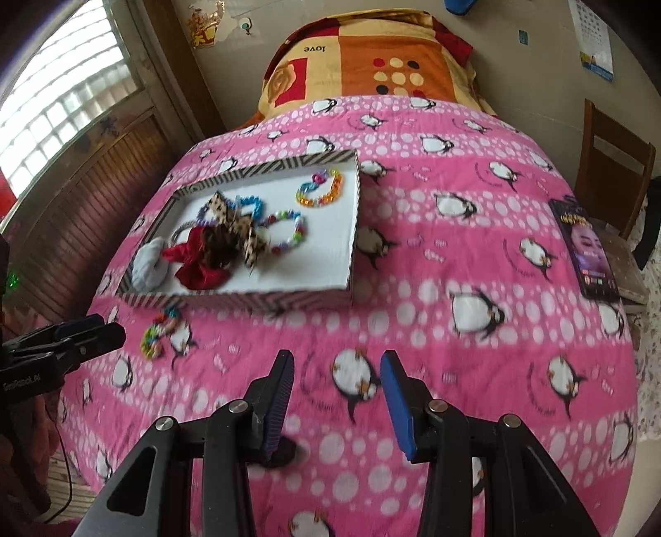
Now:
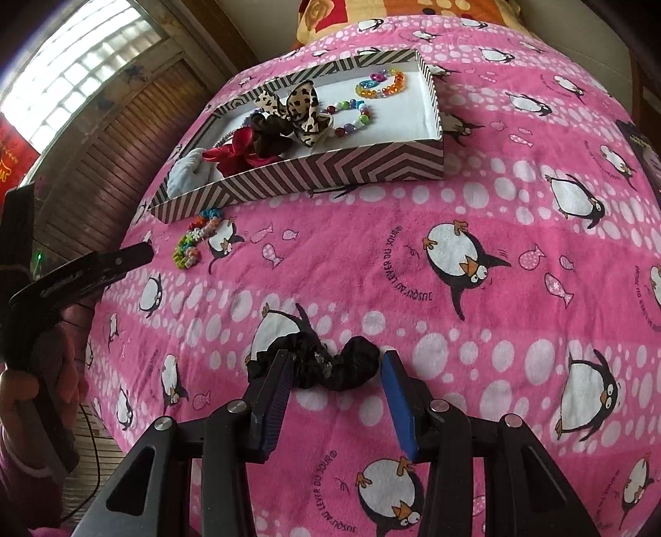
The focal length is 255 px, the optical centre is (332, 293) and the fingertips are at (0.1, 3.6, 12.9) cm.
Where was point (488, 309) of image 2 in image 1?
[374, 417]
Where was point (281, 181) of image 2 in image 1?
[226, 303]
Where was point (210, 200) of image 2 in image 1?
[169, 303]
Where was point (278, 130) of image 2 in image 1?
[225, 245]
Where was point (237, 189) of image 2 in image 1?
[191, 301]
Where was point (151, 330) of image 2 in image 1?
[125, 405]
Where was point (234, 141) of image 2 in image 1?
[189, 241]
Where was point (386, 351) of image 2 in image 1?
[301, 444]
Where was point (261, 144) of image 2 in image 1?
[210, 257]
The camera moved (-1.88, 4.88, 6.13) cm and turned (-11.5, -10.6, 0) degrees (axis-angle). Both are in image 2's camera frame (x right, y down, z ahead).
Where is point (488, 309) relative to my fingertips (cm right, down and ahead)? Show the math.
In image 1: (374, 417)
Lens distortion: too large to triangulate
Depth ≈ 11.8 cm
Right of the camera ≈ 8.3 cm
Down from the camera ≈ 0.9 cm
Offset = (right, down, depth) − fingertips = (8.3, 0.9, 11.8) − (0.1, 3.6, 12.9) = (8.2, -2.7, -1.1) cm
Between the fingers? no
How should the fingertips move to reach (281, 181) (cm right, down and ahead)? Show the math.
In image 1: (226, 303)
Lens distortion: too large to triangulate
Depth ≈ 18.5 cm
Right of the camera ≈ -4.0 cm
Down from the camera ≈ -8.8 cm
Offset = (right, down, depth) − fingertips = (-4.0, -8.8, 18.5) − (0.1, 3.6, 12.9) = (-4.1, -12.4, 5.6) cm
Between the fingers? no
